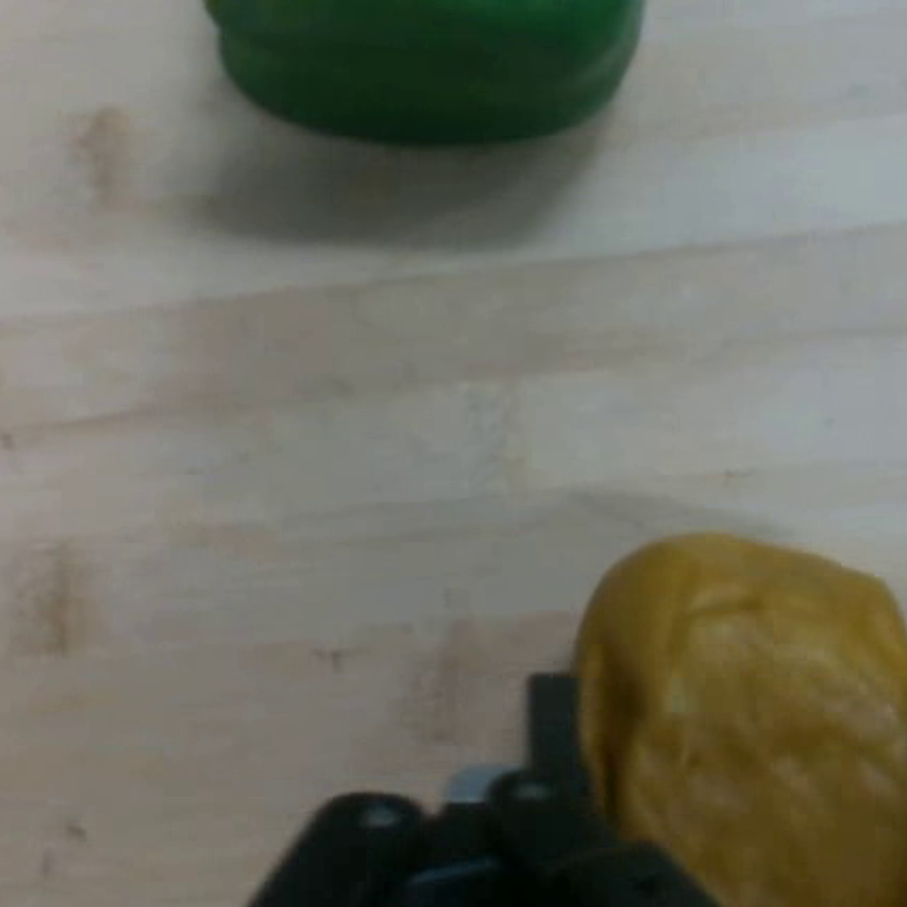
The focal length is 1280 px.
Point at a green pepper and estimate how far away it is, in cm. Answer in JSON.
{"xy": [416, 73], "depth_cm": 24.3}
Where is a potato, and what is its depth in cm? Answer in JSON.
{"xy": [755, 700], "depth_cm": 16.4}
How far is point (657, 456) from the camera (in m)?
0.254
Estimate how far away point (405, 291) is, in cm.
26.6
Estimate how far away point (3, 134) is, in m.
0.282
